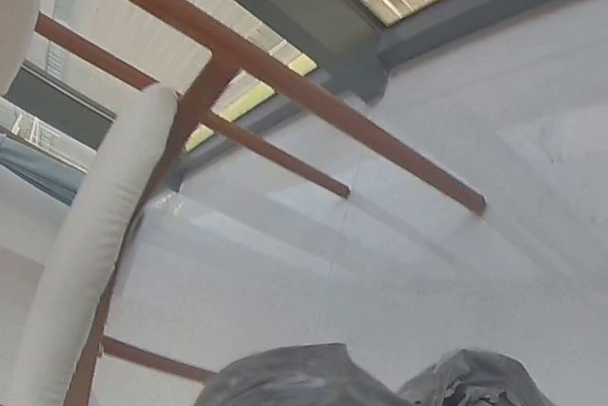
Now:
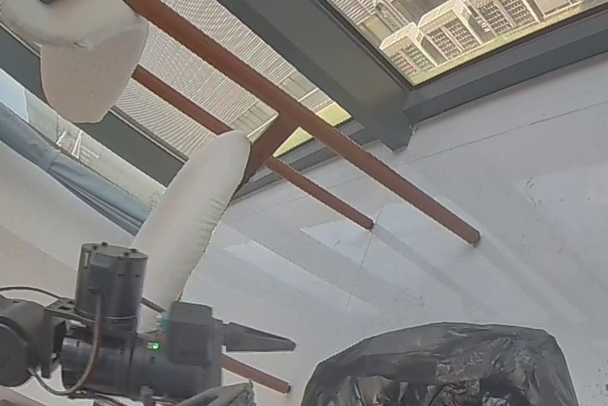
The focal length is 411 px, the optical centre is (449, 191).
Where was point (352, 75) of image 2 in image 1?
[320, 20]
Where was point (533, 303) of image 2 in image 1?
[565, 285]
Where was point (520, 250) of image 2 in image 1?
[540, 217]
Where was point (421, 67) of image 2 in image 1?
[396, 2]
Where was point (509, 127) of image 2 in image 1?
[510, 66]
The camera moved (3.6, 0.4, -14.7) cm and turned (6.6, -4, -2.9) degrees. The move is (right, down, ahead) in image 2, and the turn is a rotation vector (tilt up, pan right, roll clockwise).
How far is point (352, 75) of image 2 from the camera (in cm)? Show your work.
Match in image 1: (320, 20)
Lens distortion: too large to triangulate
Depth: about 97.0 cm
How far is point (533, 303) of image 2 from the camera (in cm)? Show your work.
Match in image 1: (565, 285)
Lens distortion: small
Corrected for the turn = (565, 285) rotated by (-6.6, 4, 2.9) degrees = (595, 346)
Disparity in x = 595 - 533 = 62 px
Pixels from centre = 595 - 449 = 146 px
Depth = (focal length * move right - pixels from centre * move ahead) / disparity = (411 * 3.6 - 146 * (-14.7)) / 62 = (1479.6 - (-2146.2)) / 62 = 3625.8 / 62 = 58.5 cm
